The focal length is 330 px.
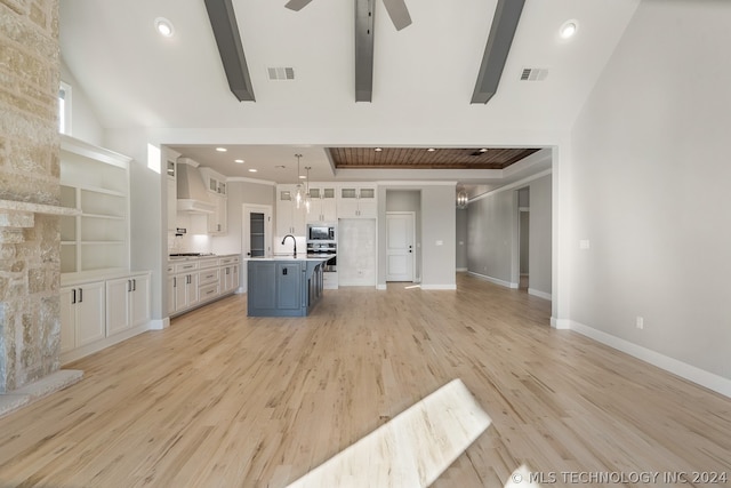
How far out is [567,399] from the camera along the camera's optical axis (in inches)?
101

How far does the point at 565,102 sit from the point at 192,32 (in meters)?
4.58

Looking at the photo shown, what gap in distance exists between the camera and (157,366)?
3244mm

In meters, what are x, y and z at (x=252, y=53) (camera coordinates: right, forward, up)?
(-1.30, 3.83, 2.21)

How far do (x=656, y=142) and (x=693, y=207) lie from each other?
0.78 metres

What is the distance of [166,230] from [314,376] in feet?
10.5

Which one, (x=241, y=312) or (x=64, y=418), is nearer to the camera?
(x=64, y=418)

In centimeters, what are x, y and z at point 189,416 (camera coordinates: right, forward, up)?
(-122, 229, -119)

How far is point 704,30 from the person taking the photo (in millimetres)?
2789

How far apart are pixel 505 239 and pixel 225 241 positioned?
7.21m

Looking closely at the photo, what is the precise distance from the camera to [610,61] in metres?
3.82

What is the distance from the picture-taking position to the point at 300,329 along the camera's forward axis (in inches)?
181

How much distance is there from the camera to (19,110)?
2.57 meters

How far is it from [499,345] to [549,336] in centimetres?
90

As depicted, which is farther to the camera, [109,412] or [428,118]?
[428,118]

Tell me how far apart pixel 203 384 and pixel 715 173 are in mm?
4606

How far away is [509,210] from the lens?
29.1 ft

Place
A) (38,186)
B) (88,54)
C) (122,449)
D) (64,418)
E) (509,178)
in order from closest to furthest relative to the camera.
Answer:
1. (122,449)
2. (64,418)
3. (38,186)
4. (88,54)
5. (509,178)

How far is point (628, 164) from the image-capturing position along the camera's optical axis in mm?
3607

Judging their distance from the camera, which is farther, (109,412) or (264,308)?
(264,308)

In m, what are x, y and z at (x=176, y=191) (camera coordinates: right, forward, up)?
(-3.37, 5.90, 0.94)

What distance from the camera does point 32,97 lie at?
2.68 meters

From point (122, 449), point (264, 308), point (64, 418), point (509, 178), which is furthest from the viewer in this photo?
point (509, 178)
